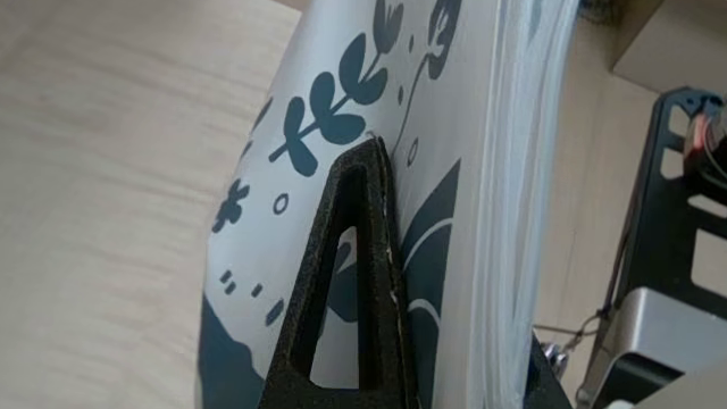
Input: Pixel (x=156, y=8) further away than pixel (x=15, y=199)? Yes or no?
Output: yes
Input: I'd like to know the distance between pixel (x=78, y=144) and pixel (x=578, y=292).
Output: about 107.2 cm
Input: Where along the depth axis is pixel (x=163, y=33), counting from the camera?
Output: about 40.3 cm
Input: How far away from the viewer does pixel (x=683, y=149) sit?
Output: about 60.0 cm
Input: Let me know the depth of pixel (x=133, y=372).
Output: about 30.1 cm
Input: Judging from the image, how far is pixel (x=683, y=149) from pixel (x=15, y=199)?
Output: about 49.6 cm
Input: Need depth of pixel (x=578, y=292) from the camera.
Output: about 128.1 cm
